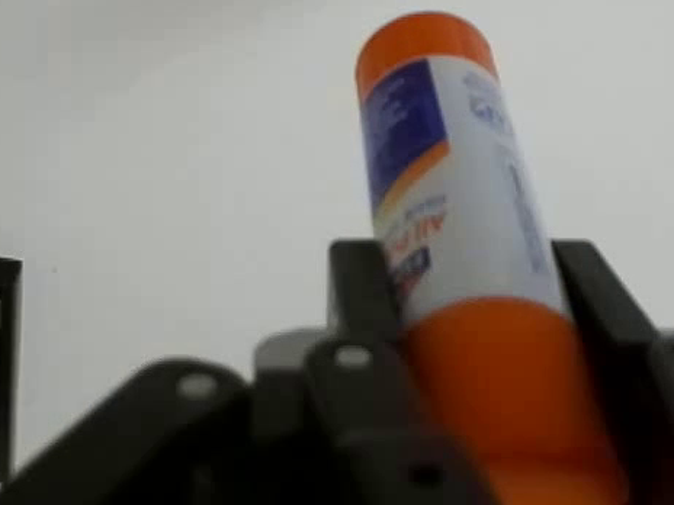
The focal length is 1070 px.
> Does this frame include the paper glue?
Yes.
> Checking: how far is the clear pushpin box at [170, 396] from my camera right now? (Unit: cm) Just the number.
Can't see any clear pushpin box.
